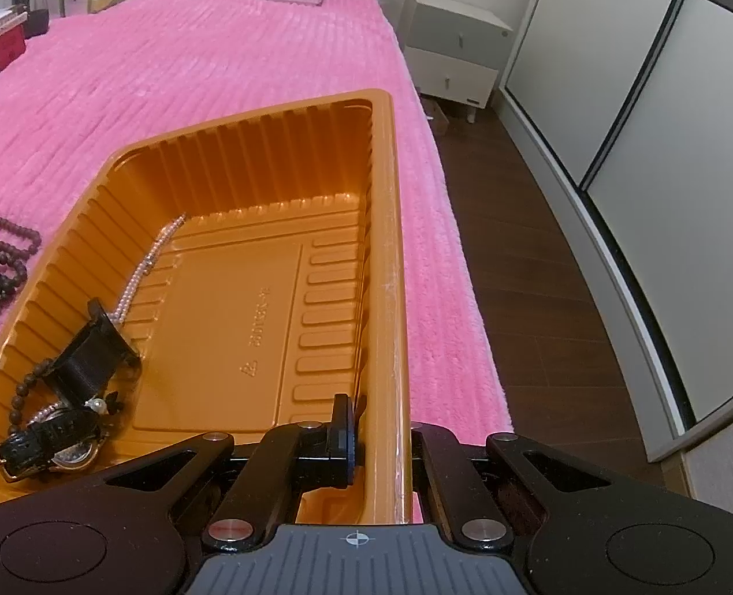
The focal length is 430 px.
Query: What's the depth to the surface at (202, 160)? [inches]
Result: 10.9
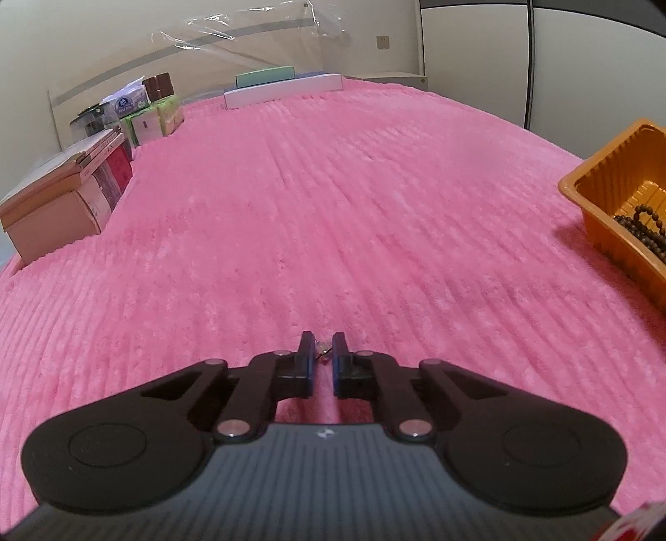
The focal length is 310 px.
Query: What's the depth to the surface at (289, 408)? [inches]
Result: 5.2
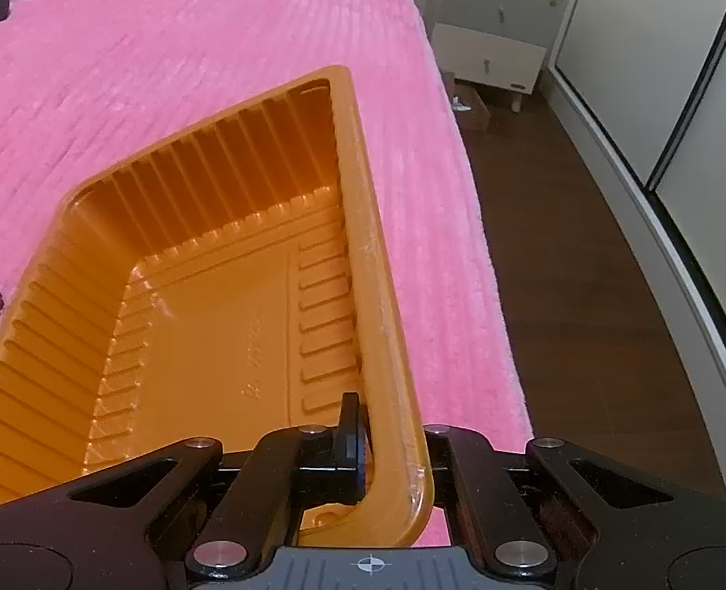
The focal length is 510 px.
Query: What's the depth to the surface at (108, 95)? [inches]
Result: 18.8
